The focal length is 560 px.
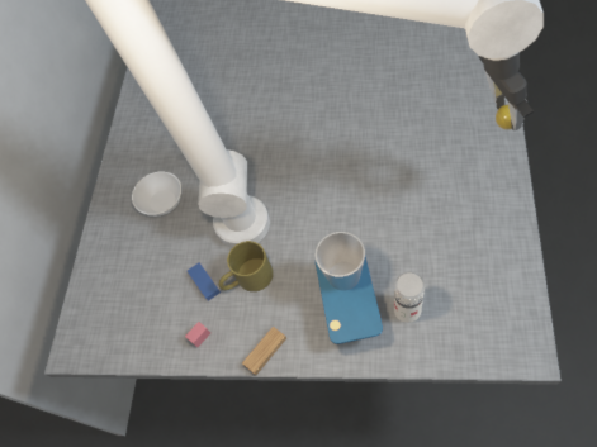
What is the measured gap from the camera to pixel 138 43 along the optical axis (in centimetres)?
74.1

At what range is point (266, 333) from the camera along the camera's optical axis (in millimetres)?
1084

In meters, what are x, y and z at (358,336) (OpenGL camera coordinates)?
(0.108, -0.204, -0.999)

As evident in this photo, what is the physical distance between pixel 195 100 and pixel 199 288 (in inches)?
16.95

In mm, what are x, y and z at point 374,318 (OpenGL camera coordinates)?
(139, -174, -1011)

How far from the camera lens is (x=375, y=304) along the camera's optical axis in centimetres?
102.3

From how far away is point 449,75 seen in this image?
135.7 cm

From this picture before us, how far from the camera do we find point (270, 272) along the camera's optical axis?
114.1cm

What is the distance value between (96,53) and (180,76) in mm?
1071

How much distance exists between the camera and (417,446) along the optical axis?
1.72m

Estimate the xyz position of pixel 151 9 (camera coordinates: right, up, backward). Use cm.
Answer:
(-18.7, 27.3, -73.6)

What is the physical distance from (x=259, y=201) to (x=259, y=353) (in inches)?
13.04

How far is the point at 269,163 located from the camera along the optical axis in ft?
4.28

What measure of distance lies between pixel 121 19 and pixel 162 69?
0.09 metres

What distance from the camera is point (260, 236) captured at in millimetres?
1191

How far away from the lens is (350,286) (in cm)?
103.0
